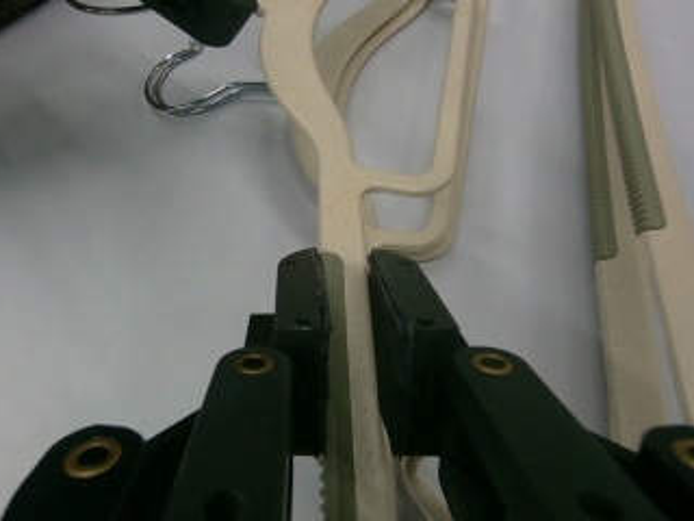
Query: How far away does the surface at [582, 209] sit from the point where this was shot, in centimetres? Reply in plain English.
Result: The range from the camera to the surface at [582, 209] is 16.6 centimeters.
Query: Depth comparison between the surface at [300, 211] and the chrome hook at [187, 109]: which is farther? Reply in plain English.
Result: Out of the surface at [300, 211] and the chrome hook at [187, 109], the one further from the camera is the chrome hook at [187, 109].
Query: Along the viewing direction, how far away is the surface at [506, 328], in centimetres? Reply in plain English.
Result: From the look of it, the surface at [506, 328] is 14.9 centimeters from the camera.
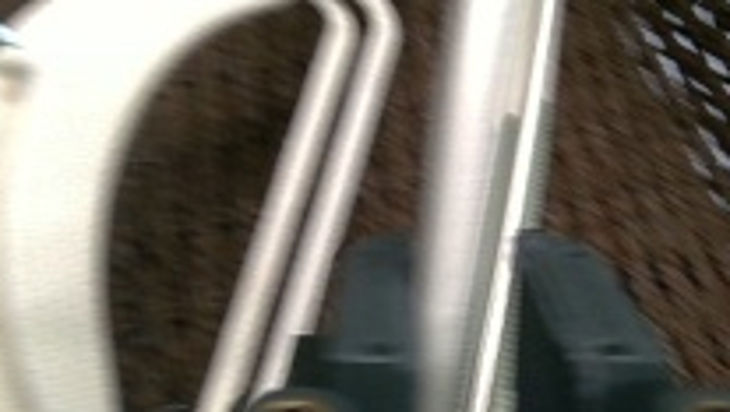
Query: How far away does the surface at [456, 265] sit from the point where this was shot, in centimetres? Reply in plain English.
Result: The range from the camera to the surface at [456, 265] is 10.1 centimeters.
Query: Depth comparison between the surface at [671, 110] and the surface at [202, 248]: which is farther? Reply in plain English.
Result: Out of the surface at [671, 110] and the surface at [202, 248], the one further from the camera is the surface at [671, 110].
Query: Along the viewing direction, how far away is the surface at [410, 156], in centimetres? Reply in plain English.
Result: From the look of it, the surface at [410, 156] is 23.9 centimeters from the camera.
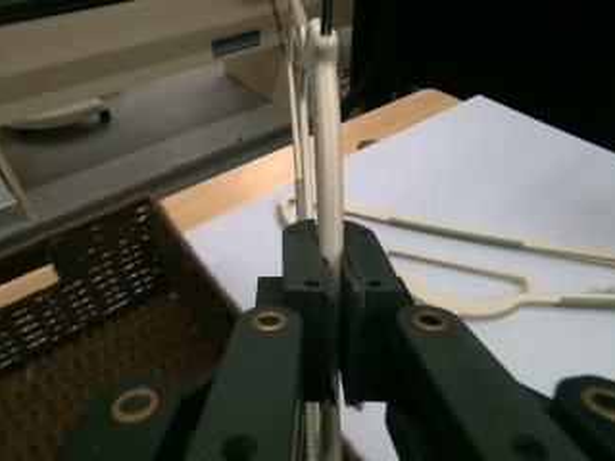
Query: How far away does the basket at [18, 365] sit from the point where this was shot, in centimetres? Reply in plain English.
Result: The range from the camera to the basket at [18, 365] is 34.1 centimeters.
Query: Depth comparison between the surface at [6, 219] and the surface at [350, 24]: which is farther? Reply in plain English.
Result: Out of the surface at [6, 219] and the surface at [350, 24], the one further from the camera is the surface at [350, 24].
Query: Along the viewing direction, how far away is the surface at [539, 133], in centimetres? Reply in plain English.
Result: From the look of it, the surface at [539, 133] is 66.7 centimeters from the camera.
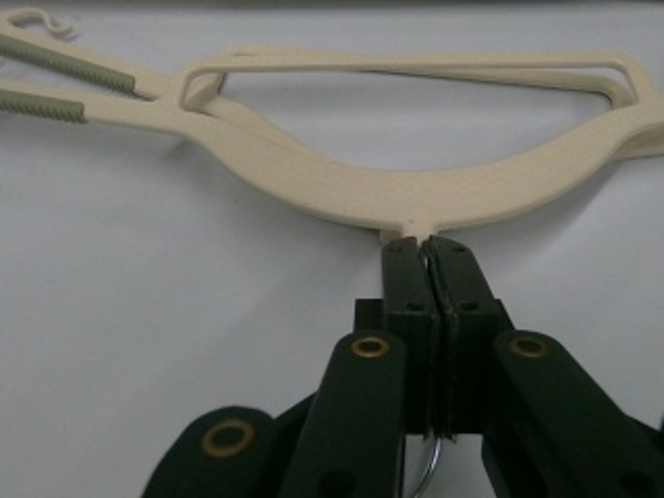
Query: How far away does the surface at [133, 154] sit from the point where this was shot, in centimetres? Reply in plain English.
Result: The range from the camera to the surface at [133, 154] is 16.2 centimeters.
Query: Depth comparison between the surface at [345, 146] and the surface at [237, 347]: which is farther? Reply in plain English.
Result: Out of the surface at [345, 146] and the surface at [237, 347], the one further from the camera is the surface at [345, 146].
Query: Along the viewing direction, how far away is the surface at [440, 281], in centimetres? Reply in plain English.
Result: From the look of it, the surface at [440, 281] is 8.5 centimeters from the camera.
